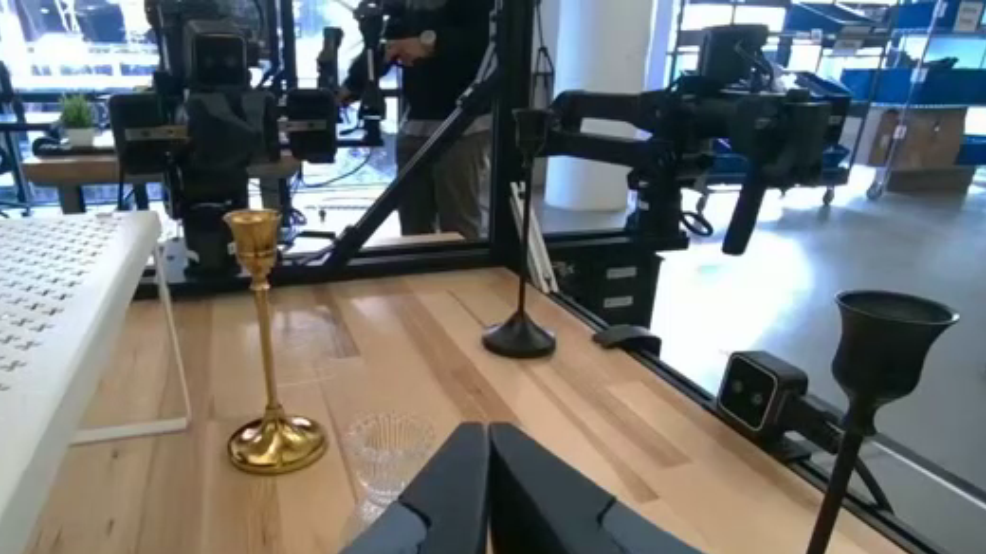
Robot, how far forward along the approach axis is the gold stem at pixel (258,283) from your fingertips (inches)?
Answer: It's 10.9 in.
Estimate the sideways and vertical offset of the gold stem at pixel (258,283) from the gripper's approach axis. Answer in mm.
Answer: Shift 119 mm to the left and 36 mm down.
